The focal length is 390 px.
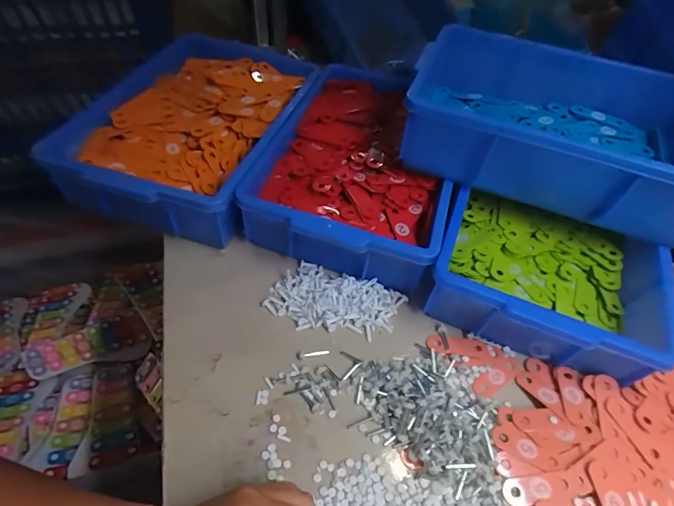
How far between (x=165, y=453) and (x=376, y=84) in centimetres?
57.9

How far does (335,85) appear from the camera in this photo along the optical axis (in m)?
0.610

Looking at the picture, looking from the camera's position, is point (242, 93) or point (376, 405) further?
point (242, 93)

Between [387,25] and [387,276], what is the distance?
84.0 cm

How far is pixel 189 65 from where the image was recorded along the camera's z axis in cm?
60.6

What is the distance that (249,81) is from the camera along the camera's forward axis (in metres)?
0.579

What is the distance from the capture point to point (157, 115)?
539 millimetres

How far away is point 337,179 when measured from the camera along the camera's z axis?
1.719 ft

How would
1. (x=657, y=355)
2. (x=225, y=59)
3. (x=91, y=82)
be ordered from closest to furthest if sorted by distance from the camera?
(x=657, y=355)
(x=225, y=59)
(x=91, y=82)

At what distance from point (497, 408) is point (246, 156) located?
40.3 cm

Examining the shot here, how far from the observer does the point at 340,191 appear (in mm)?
523

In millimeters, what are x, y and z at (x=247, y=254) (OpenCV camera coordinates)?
(-116, 2, 511)

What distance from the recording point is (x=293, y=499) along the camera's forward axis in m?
0.297

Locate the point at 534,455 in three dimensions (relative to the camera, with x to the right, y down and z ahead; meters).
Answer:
(0.194, 0.198, 0.383)

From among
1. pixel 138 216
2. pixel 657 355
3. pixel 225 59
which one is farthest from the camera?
pixel 225 59

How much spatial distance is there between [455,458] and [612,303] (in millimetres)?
277

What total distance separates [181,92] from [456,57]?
0.400 metres

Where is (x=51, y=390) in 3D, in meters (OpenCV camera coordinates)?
(-0.598, 0.288, 0.820)

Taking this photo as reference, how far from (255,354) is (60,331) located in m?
0.676

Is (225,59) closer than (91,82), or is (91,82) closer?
(225,59)

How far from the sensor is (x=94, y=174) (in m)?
0.434

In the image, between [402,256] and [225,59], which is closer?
[402,256]

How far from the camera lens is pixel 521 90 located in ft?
1.962
